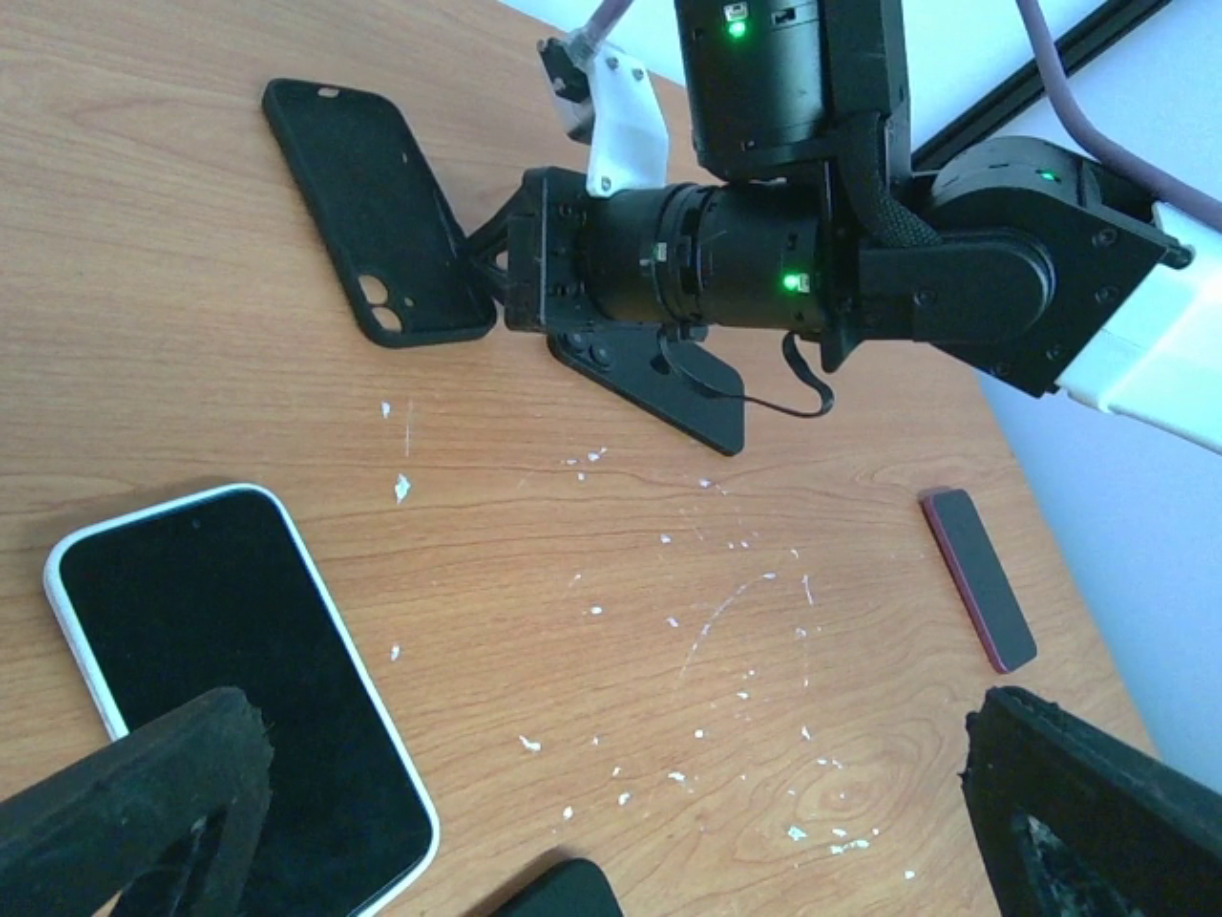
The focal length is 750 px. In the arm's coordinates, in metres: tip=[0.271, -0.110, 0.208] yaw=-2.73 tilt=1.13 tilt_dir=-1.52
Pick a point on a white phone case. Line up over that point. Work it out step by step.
White phone case: pixel (52, 581)
Going straight down, the gripper lands at: (229, 856)
Gap right in the picture ≈ -0.072 m
Gap up in the picture ≈ 0.070 m
Picture right, in the arm's axes = (cos(yaw), sin(yaw)) = (cos(-2.73), sin(-2.73)) = (-0.916, -0.400)
Picture up, in the arm's axes = (-sin(yaw), cos(yaw)) = (0.400, -0.916)
Move = gap right × picture right + gap up × picture up = -0.072 × (-0.916, -0.400) + 0.070 × (0.400, -0.916) = (0.094, -0.035) m
New position = tip + move = (0.271, -0.110) + (0.094, -0.035) = (0.365, -0.145) m
Distance to move = √(0.094² + (-0.035)²) = 0.100 m
Lined up already (within 0.02 m)? 0.100 ≥ 0.02, so no
